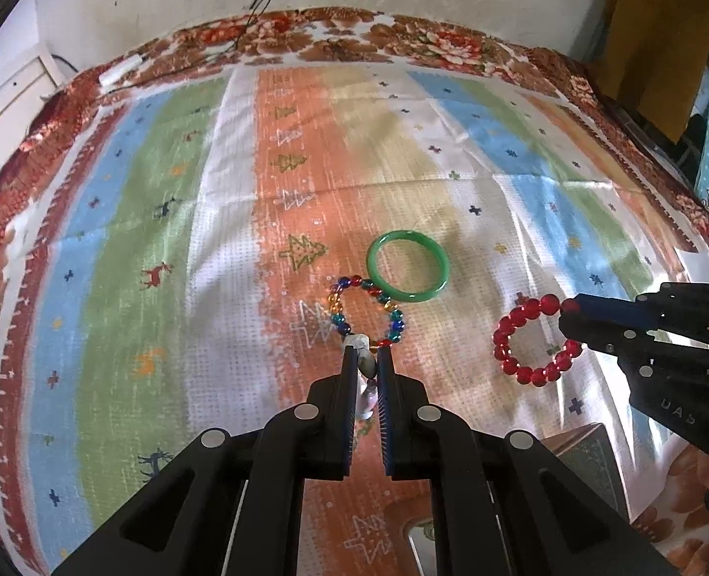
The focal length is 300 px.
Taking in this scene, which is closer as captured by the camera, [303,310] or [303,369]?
[303,369]

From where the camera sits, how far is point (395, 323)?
0.749 ft

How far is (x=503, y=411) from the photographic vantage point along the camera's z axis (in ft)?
0.64

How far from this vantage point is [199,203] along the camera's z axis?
0.28 metres

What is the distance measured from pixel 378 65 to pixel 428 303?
1.906 ft

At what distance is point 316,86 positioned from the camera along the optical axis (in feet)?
1.43

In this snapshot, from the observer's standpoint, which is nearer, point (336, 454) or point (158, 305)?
point (336, 454)

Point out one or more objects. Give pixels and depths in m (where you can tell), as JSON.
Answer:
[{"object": "striped cloth", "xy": [166, 205], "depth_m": 0.270}, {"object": "red bead bracelet", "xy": [536, 339]}, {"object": "multicoloured bracelet", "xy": [366, 313]}]

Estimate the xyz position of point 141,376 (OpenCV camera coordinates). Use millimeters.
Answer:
(-165, 69, 181)

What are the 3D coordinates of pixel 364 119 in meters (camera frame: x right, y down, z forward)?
(0.012, -0.243, 0.384)

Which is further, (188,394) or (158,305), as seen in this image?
(158,305)

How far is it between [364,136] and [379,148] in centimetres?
3.2

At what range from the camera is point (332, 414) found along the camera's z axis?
0.264 feet

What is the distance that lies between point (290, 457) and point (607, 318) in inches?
6.12

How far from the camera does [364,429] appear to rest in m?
0.19

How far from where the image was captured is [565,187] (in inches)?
14.34

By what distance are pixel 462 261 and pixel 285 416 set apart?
0.23 meters

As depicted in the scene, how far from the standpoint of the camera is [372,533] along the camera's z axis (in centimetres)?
14.7
